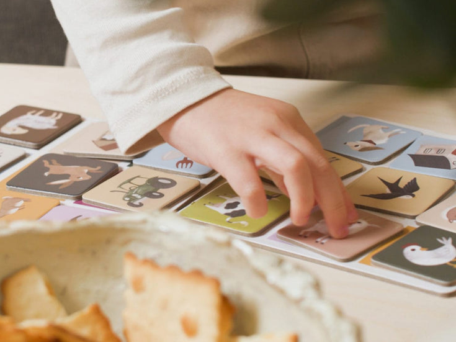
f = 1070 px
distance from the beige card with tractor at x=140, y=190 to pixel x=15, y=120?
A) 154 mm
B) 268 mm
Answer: A)
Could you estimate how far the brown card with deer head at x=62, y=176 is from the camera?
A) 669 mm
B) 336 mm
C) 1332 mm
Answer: A)
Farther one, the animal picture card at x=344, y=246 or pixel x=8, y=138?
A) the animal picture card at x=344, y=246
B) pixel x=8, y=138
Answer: B)
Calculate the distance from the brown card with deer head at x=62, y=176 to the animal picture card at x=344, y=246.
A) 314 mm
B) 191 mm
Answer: B)
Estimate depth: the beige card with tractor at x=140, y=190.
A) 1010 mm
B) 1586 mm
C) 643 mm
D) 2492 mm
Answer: C)
